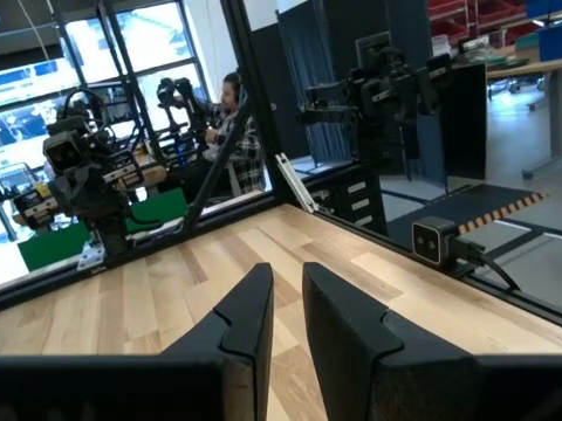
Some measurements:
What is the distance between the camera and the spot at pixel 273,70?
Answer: 3.92 m.
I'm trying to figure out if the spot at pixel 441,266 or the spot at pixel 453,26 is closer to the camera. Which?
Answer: The spot at pixel 441,266.
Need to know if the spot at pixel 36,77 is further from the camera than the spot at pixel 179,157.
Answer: Yes.
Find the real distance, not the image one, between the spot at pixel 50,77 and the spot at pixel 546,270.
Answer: 4.08 m.
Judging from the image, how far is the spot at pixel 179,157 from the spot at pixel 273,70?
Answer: 1.97 m.
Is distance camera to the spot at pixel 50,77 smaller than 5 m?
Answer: Yes.
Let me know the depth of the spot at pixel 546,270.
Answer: 1.86 m.
